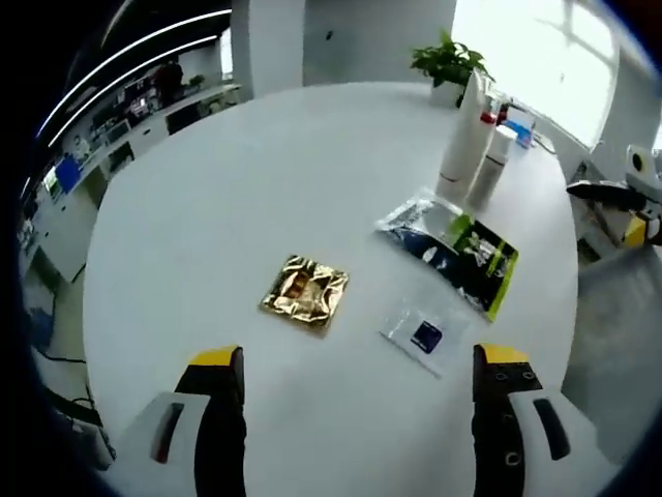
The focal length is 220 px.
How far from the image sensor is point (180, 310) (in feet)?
0.529

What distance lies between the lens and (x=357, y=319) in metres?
0.174

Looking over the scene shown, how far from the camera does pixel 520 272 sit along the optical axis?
0.209 meters

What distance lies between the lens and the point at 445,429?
11.6cm

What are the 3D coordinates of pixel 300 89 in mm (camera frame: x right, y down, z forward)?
(-246, -781, 793)

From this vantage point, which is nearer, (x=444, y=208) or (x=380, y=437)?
(x=380, y=437)

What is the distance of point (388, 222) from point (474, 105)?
0.568ft

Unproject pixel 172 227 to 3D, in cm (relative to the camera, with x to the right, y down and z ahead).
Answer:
(-25.2, -3.9, 22.6)

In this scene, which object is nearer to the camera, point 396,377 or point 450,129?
point 396,377

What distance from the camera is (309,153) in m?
0.339

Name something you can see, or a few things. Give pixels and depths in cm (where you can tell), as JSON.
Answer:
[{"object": "gold sachet", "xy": [305, 293], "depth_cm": 18.5}, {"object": "dark pouch", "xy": [455, 249], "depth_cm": 22.0}, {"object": "clear sachet", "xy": [424, 334]}, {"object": "white round tabletop", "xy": [207, 207], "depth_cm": 25.0}]

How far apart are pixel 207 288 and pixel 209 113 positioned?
322.8 cm

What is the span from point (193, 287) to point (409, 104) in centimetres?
86.5

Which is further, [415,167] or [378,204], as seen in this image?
[415,167]

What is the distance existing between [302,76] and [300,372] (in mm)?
3061

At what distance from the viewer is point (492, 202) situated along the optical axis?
11.48 inches

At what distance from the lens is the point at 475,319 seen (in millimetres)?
174

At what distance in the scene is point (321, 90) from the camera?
0.755m
